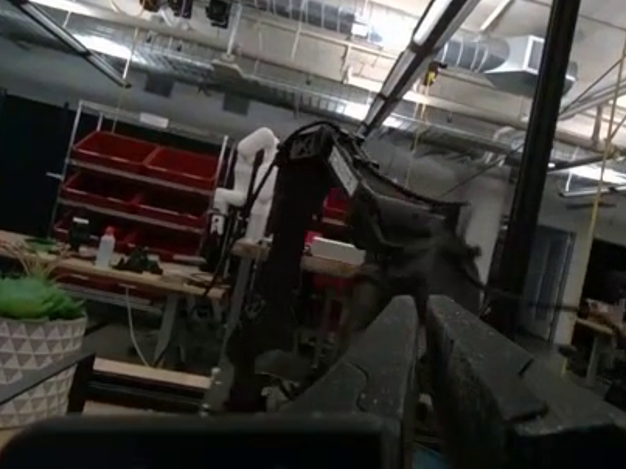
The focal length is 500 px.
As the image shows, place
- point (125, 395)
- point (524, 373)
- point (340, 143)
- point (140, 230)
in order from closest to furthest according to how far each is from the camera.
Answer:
point (524, 373) < point (340, 143) < point (125, 395) < point (140, 230)

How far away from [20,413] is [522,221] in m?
0.691

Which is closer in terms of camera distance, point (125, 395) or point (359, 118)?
point (125, 395)

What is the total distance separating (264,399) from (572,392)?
73.2cm

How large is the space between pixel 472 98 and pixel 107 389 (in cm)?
392.3

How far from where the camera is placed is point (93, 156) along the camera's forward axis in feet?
12.194

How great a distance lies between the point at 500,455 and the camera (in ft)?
0.196

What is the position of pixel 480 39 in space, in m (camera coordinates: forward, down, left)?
(3.152, -1.272, -1.091)

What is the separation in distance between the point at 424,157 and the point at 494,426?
4.726 metres

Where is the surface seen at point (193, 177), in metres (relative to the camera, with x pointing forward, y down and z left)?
(3.703, -0.401, 0.829)

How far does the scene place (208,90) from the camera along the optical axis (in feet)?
14.653

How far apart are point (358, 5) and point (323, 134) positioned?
3005mm

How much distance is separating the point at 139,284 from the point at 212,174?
127.5cm

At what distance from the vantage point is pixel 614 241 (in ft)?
14.001

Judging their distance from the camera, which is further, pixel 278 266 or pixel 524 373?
pixel 278 266

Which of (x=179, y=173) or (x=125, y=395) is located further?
(x=179, y=173)

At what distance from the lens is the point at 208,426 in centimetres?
3.6

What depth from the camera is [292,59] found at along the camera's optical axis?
4.075 meters

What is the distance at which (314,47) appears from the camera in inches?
160.83

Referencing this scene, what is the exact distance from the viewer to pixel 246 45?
404.9cm

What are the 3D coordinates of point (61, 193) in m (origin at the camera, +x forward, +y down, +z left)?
(3.670, -0.280, 1.691)

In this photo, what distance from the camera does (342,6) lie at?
10.757ft

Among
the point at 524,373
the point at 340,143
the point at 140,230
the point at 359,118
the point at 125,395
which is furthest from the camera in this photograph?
the point at 359,118
